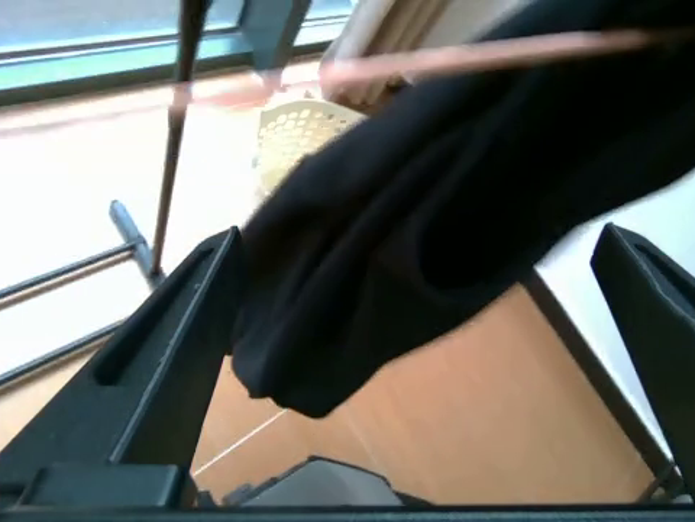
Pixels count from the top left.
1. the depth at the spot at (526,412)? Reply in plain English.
Measured from the camera, the spot at (526,412) is 1.42 meters away.
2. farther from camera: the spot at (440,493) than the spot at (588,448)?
nope
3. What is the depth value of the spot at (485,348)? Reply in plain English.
The range from the camera to the spot at (485,348) is 1.47 meters.
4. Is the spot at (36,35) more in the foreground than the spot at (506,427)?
yep
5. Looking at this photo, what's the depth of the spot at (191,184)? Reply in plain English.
The camera is separated from the spot at (191,184) by 1.30 meters.
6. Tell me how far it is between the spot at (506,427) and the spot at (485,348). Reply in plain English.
A straight line from the spot at (506,427) to the spot at (485,348) would be 0.24 meters long.
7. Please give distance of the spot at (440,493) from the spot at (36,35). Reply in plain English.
The straight-line distance between the spot at (440,493) and the spot at (36,35) is 1.51 meters.
